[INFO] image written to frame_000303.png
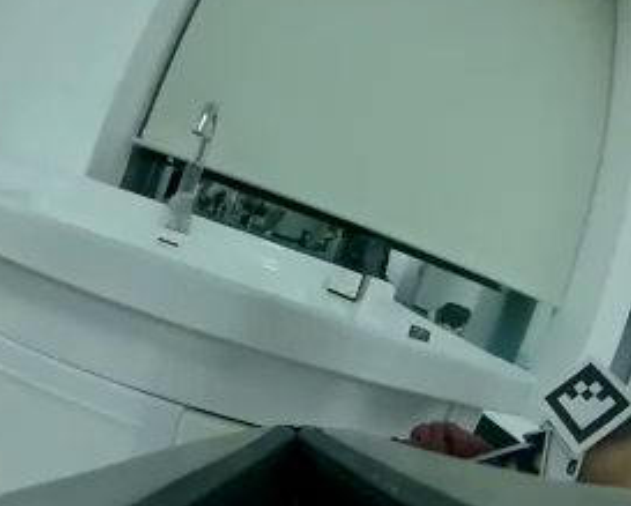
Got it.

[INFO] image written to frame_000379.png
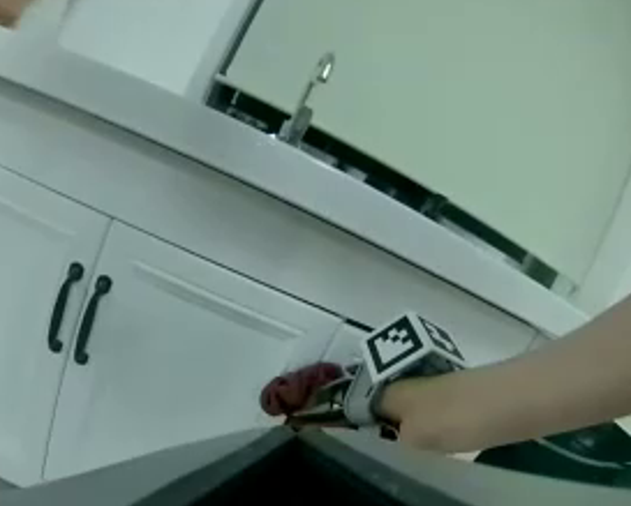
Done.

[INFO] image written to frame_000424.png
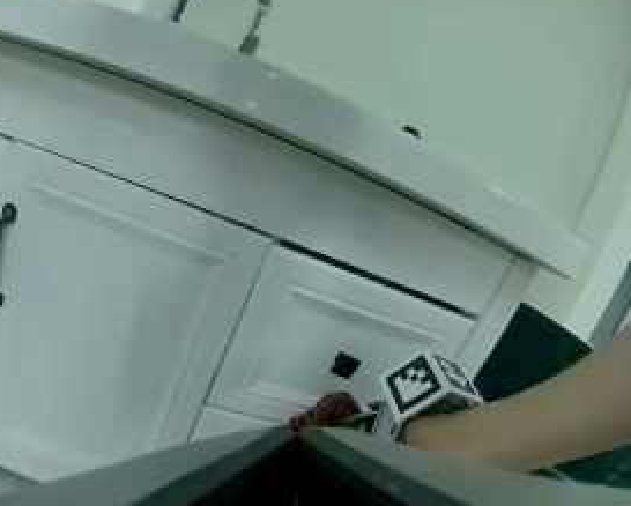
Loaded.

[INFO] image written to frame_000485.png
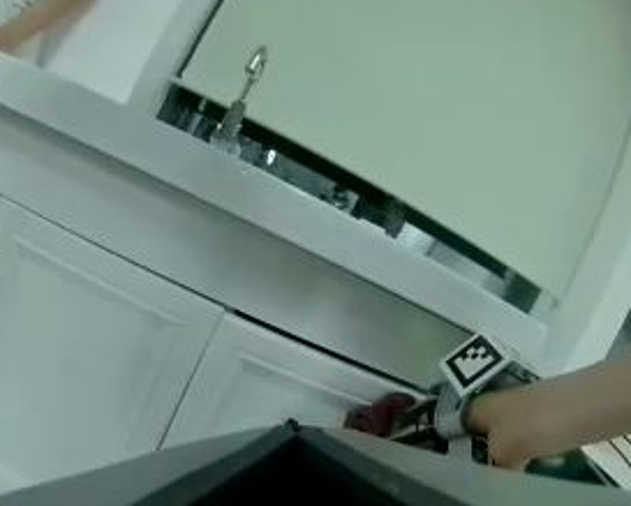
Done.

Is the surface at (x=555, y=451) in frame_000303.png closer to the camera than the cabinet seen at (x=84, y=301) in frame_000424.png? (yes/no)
Yes.
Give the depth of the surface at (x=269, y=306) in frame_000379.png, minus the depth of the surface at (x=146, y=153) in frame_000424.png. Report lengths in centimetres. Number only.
8.9
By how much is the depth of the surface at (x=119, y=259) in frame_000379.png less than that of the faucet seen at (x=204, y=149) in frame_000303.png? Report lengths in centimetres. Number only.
31.1
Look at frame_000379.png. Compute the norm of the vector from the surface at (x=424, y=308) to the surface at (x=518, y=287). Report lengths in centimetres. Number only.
12.1
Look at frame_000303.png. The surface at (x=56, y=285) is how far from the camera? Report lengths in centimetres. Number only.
28.0
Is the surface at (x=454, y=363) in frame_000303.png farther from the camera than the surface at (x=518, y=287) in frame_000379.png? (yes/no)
No.
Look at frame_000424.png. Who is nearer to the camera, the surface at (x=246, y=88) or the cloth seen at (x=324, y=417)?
surface at (x=246, y=88)
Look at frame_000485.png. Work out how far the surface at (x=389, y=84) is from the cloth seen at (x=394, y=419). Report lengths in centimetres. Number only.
88.6
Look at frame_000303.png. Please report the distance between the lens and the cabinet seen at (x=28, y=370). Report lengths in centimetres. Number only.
28.2
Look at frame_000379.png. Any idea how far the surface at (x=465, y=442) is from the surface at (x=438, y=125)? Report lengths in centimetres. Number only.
93.6
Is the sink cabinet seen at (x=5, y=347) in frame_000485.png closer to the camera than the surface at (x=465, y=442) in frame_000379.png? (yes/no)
No.
